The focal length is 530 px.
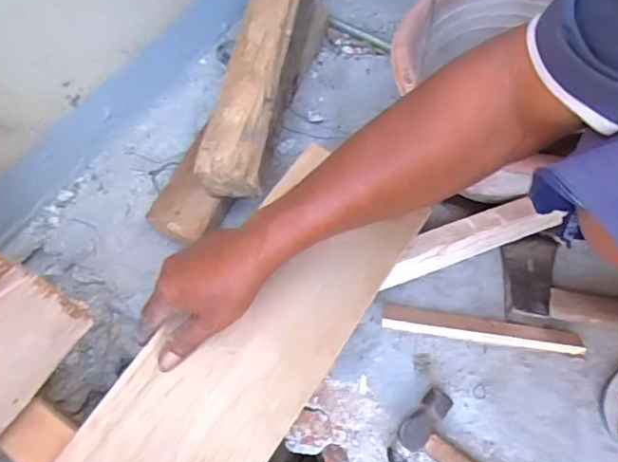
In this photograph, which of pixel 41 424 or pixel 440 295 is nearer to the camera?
pixel 41 424

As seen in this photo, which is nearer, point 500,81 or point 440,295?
point 500,81

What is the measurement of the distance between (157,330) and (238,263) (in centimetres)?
12.0

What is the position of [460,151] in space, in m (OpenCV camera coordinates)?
(0.107, -0.056, 0.369)

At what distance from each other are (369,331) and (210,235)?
200 mm

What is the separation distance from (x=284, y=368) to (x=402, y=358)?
5.17 inches

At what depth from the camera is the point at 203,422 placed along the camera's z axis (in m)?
0.465

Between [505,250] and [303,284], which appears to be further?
[505,250]

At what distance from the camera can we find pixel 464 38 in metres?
0.575

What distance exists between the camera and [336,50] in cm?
71.0

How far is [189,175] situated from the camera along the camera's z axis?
1.939 feet

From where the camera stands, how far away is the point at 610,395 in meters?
0.508

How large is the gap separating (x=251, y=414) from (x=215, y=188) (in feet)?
0.743

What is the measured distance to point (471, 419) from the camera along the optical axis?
1.692ft

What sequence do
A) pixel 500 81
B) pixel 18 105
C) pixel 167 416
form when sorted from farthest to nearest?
pixel 18 105 → pixel 167 416 → pixel 500 81

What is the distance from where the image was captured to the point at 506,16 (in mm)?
566

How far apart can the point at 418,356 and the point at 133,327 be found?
0.316 metres

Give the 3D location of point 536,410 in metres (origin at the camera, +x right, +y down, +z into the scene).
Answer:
(0.222, 0.175, 0.517)

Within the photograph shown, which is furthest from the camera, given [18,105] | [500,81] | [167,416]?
[18,105]

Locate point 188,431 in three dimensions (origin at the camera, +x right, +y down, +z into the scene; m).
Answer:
(-0.104, 0.172, 0.462)

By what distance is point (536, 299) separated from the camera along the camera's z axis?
0.530 m

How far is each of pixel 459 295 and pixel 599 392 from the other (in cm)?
16.0

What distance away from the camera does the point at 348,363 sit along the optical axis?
0.543 meters
